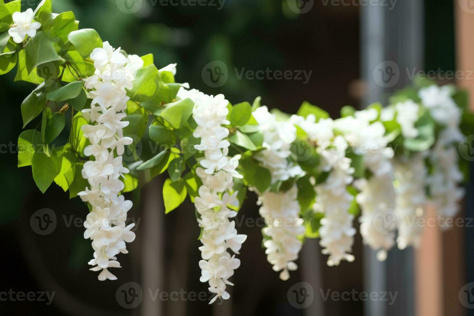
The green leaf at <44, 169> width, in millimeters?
35 mm
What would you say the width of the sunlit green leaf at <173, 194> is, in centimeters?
3.3 cm
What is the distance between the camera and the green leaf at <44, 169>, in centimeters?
84.6 cm
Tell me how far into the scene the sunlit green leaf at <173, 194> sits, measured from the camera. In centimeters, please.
95.6 cm
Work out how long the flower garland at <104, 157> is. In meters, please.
0.286 m
